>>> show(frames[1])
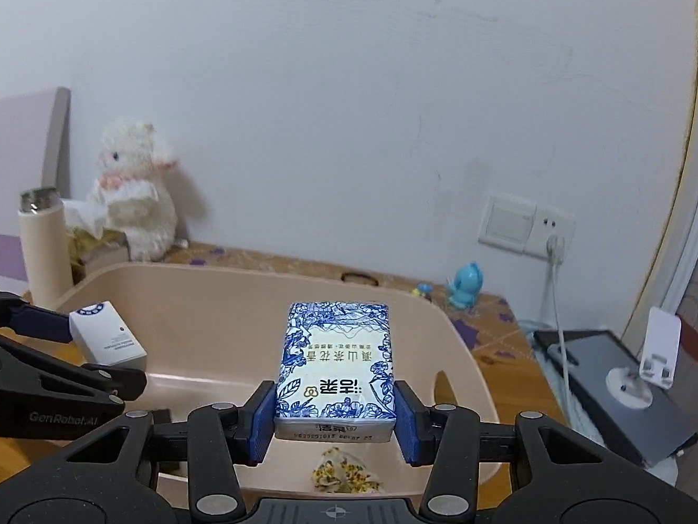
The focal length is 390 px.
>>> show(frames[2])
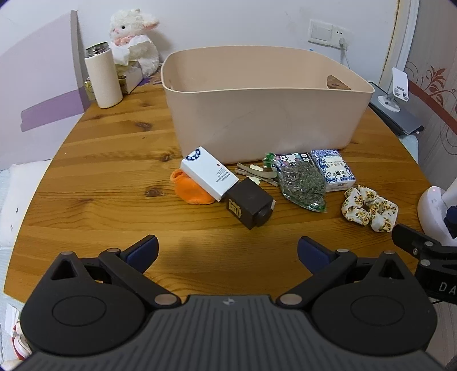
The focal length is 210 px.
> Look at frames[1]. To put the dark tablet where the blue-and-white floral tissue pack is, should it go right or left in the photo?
left
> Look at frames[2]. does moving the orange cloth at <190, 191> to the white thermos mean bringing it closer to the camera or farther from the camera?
farther
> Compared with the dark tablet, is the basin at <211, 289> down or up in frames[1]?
up
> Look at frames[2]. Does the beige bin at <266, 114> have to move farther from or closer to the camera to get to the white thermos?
farther
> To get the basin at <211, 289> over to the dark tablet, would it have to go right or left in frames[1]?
right
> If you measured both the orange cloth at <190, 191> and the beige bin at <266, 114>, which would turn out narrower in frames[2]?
the orange cloth
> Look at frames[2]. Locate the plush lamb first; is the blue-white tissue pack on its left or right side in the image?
right
